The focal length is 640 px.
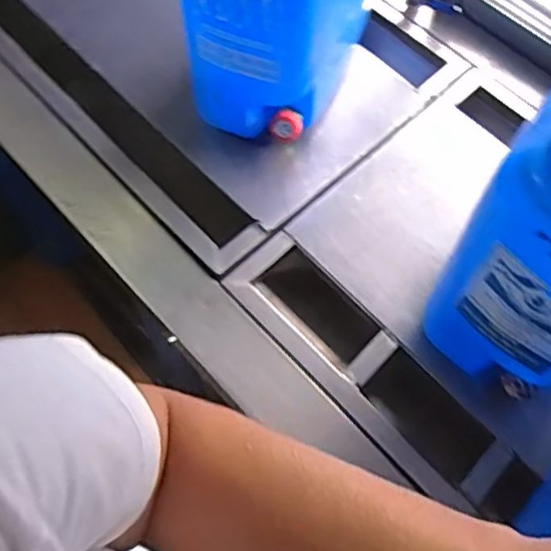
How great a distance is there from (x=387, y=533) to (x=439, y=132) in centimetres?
70.3

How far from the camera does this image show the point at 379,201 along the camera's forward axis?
0.873 meters

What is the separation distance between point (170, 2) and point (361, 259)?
51.5 cm

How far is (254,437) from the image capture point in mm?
359

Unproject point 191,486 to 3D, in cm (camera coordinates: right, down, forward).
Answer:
(-3.9, 10.2, 35.0)

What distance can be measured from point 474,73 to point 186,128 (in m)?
0.458

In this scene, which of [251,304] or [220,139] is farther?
[220,139]

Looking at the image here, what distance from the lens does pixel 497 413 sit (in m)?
0.766

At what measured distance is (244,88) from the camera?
31.17 inches

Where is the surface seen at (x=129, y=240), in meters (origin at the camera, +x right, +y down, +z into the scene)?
(-0.184, -0.050, 0.852)

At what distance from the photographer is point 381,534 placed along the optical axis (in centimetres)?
32.8

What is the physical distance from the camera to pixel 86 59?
3.225 feet

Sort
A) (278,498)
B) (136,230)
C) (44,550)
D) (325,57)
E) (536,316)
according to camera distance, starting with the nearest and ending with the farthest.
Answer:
(44,550), (278,498), (536,316), (325,57), (136,230)

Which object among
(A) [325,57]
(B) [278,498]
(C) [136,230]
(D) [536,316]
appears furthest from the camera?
(C) [136,230]

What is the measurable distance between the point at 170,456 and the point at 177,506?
0.023 m

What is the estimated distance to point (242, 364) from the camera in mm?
797

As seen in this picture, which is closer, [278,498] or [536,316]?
[278,498]

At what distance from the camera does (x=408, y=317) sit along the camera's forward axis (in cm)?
80.2

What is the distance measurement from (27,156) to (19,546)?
79.9 cm

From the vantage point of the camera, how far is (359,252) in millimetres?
844

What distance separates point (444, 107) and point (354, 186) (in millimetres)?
205

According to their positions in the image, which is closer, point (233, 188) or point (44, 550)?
point (44, 550)

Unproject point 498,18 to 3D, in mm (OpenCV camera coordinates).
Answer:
(383, -442, 1013)
